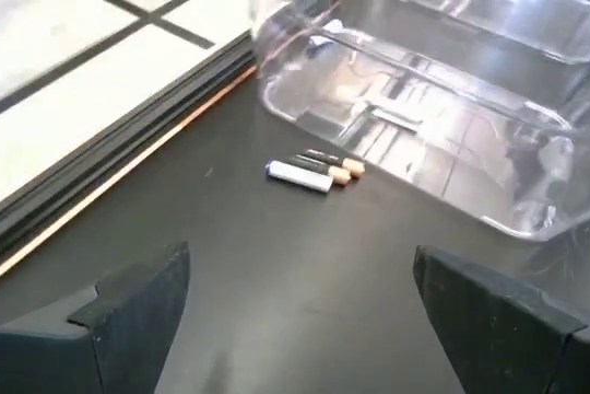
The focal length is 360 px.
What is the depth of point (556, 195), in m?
0.249
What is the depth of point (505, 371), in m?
0.071
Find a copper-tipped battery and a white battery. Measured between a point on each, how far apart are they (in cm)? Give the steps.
Copper-tipped battery: at (340, 174), depth: about 23.7 cm
White battery: at (282, 171), depth: about 23.4 cm
Gap in the image plane: about 3.9 cm
Depth gap = 23.7 - 23.4 = 0.3 cm
Straight-line distance = sqrt(gap in the image plane^2 + depth gap^2) = sqrt(3.9^2 + 0.3^2) = 3.9 cm
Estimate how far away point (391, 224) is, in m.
0.227
